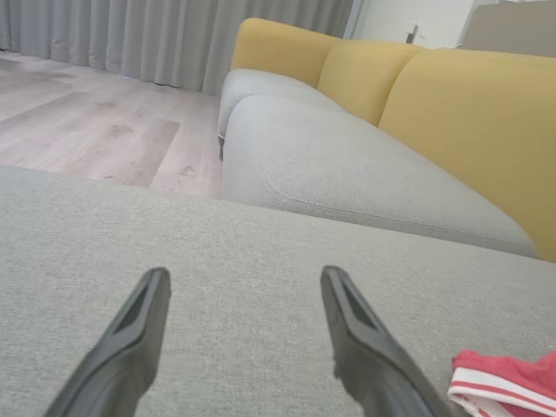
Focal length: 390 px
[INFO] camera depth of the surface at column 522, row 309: 1.2 feet
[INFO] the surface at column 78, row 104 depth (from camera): 7.3 feet
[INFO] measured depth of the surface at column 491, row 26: 5.4 feet
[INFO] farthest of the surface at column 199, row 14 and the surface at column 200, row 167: The surface at column 199, row 14
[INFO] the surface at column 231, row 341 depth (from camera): 0.8 feet
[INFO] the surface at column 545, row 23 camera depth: 4.5 feet
